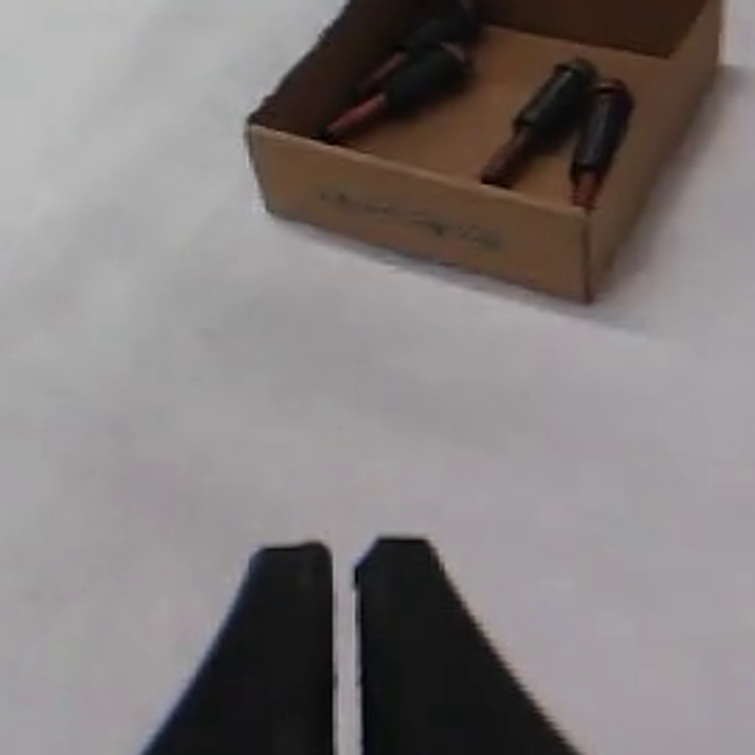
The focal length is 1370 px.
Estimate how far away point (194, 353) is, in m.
0.55
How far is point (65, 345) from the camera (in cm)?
55.8
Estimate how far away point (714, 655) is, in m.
0.43
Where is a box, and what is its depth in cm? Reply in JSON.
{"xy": [423, 208], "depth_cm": 52.8}
